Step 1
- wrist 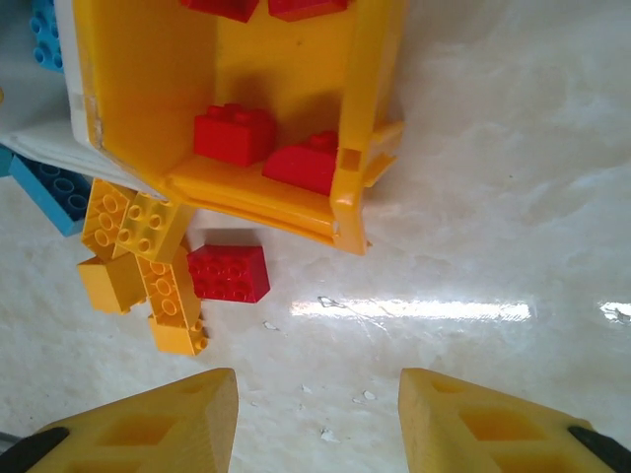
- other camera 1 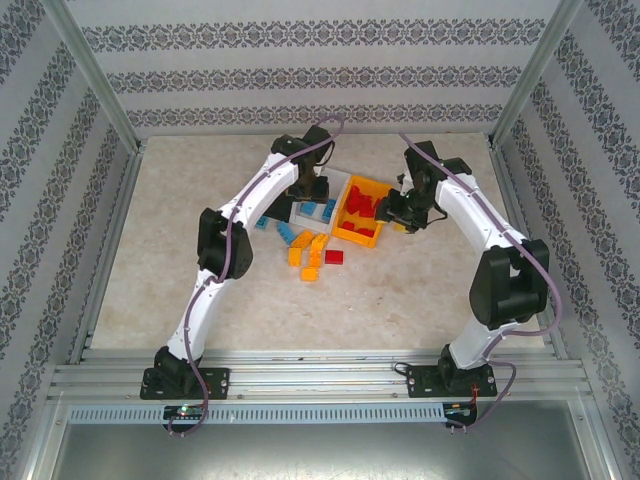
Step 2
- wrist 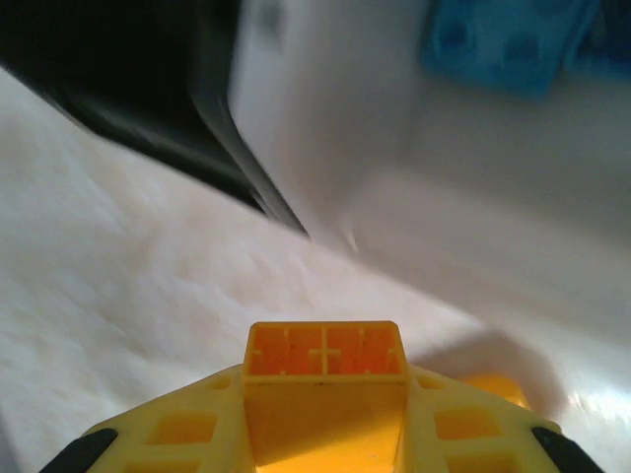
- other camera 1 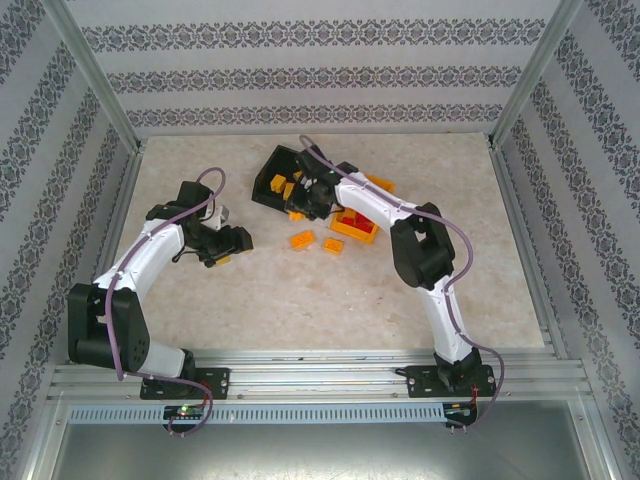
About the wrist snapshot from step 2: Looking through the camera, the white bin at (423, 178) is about 13.2 cm away.
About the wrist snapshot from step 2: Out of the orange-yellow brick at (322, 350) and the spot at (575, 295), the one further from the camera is the spot at (575, 295).
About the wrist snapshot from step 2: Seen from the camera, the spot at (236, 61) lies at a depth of 6.3 cm.
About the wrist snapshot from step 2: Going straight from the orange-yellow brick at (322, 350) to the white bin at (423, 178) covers 7.4 cm.
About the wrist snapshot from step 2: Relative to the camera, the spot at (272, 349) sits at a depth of 8.7 cm.
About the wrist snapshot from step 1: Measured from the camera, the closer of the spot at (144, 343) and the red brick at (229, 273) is the red brick at (229, 273).
